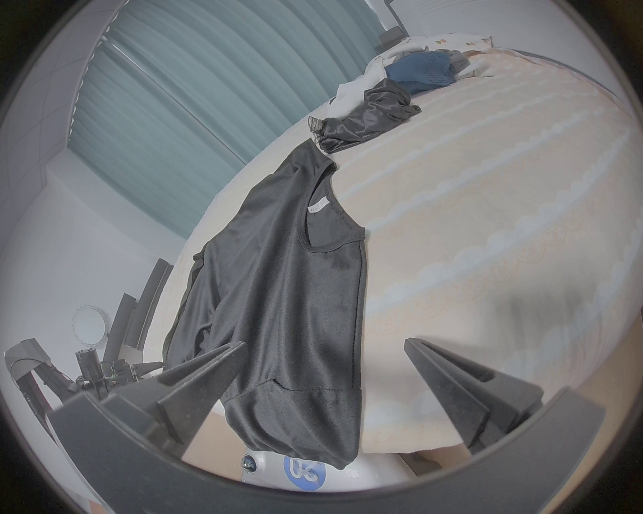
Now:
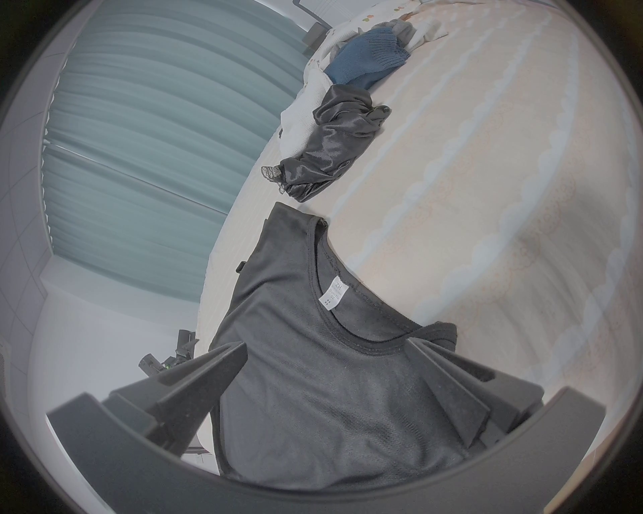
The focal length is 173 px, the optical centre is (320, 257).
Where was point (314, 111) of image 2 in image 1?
[366, 91]
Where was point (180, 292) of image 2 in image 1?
[175, 224]
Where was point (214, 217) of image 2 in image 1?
[234, 163]
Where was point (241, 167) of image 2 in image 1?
[276, 125]
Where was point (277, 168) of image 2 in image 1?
[321, 122]
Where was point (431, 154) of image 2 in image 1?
[433, 138]
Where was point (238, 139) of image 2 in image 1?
[284, 99]
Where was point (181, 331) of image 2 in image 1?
[159, 260]
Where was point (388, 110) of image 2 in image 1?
[419, 110]
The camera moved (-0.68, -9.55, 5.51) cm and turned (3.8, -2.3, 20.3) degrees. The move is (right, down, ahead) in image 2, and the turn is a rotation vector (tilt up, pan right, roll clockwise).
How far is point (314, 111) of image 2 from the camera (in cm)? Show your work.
Same point in image 1: (366, 91)
Lens distortion: too large to triangulate
Depth by eye ~ 20.1 cm
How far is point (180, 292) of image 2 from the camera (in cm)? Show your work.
Same point in image 1: (175, 224)
Lens distortion: too large to triangulate
Depth by eye ~ 204.0 cm
